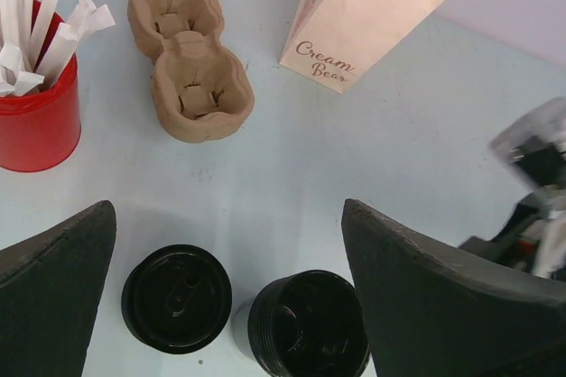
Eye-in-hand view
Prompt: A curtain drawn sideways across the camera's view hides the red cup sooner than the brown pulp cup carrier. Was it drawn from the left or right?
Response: left

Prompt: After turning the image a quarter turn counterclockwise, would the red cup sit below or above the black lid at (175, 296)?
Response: below

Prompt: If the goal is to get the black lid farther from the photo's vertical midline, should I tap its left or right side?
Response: right

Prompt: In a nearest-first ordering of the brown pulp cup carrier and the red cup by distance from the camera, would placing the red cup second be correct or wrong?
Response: wrong

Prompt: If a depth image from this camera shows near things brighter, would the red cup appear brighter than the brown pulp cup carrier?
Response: yes

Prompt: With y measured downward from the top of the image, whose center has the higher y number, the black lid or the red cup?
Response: the black lid

